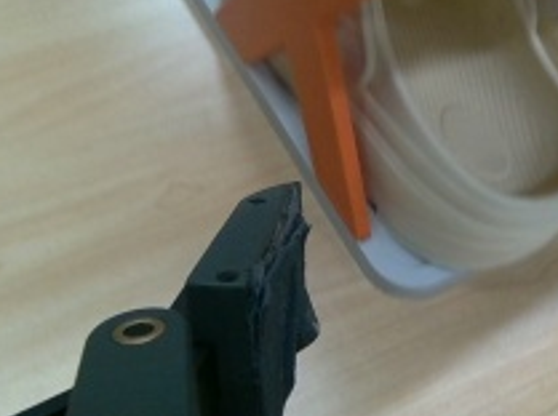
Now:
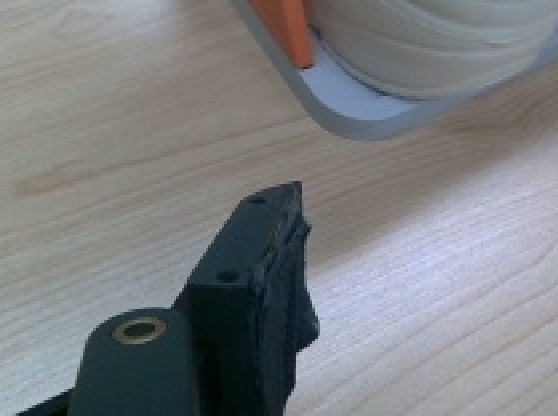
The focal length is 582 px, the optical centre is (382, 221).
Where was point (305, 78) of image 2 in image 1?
[363, 248]
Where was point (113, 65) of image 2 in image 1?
[205, 232]
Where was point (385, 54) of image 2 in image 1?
[431, 238]
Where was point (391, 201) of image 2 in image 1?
[431, 354]
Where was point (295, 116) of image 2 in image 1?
[352, 276]
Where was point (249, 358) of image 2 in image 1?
on the gripper
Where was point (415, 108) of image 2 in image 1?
[453, 273]
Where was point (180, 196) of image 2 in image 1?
hidden
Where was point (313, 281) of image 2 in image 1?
out of view
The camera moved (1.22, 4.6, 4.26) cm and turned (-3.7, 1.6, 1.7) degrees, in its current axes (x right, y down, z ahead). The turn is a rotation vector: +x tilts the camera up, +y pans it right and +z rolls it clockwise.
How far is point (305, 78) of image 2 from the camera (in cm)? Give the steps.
In image 1: (363, 248)
Lens distortion: small
Corrected for the turn = (363, 248) rotated by (3.7, -1.6, -1.7) degrees = (347, 211)
Shift in y = 211 - 78 = 133 px
Pixels from centre = 211 - 221 = -10 px
Depth = (focal length × move down - pixels from centre × move ahead) / shift = (582 × 4.6 - (-10) × 4.26) / 133 = (2677.2 - (-42.6)) / 133 = 2719.8 / 133 = 20.4 cm
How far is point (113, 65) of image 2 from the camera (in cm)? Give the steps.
In image 1: (205, 232)
Lens distortion: small
Corrected for the turn = (205, 232) rotated by (3.7, -1.6, -1.7) degrees = (187, 200)
Shift in y = 200 - 65 = 135 px
Pixels from centre = 200 - 221 = -21 px
Depth = (focal length × move down - pixels from centre × move ahead) / shift = (582 × 4.6 - (-21) × 4.26) / 135 = (2677.2 - (-89.46)) / 135 = 2766.66 / 135 = 20.5 cm
